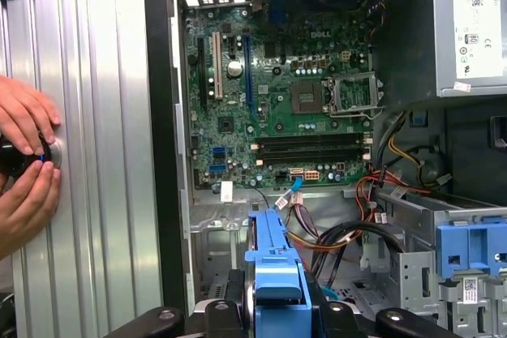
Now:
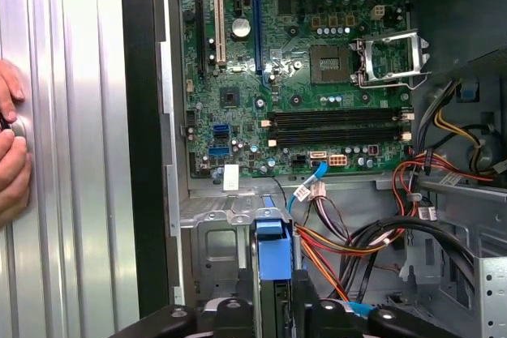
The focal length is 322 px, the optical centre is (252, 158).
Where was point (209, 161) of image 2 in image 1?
[210, 176]
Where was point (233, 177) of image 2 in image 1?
[228, 191]
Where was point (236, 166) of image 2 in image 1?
[230, 182]
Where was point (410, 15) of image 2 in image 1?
[371, 57]
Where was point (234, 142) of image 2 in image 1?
[229, 161]
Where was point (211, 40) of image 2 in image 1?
[211, 79]
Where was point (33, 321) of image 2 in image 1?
[69, 303]
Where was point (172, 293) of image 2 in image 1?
[185, 277]
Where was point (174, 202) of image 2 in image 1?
[185, 215]
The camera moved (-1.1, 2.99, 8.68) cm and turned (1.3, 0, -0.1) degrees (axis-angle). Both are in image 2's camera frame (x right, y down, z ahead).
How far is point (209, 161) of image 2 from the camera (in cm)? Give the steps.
Same point in image 1: (210, 176)
Lens distortion: small
Corrected for the turn = (210, 176) rotated by (-1.3, 0, 0.1) degrees = (210, 183)
Shift in y = 183 - 161 = 22 px
Pixels from centre = 183 - 158 = 25 px
Depth = (focal length · move down - pixels from centre · move ahead) / shift = (322 · 2.99 - 25 · 8.68) / 22 = (962.78 - 217) / 22 = 745.78 / 22 = 33.9 cm
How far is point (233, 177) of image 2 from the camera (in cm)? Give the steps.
Same point in image 1: (228, 191)
Lens distortion: small
Corrected for the turn = (228, 191) rotated by (-1.3, 0, 0.1) degrees = (228, 198)
Shift in y = 198 - 177 = 21 px
Pixels from centre = 198 - 158 = 40 px
Depth = (focal length · move down - pixels from centre · move ahead) / shift = (322 · 2.99 - 40 · 8.68) / 21 = (962.78 - 347.2) / 21 = 615.58 / 21 = 29.3 cm
